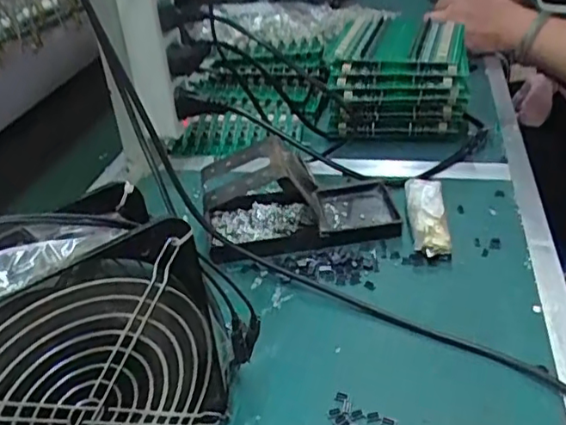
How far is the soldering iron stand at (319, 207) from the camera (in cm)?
49.0
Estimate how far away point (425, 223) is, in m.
0.474
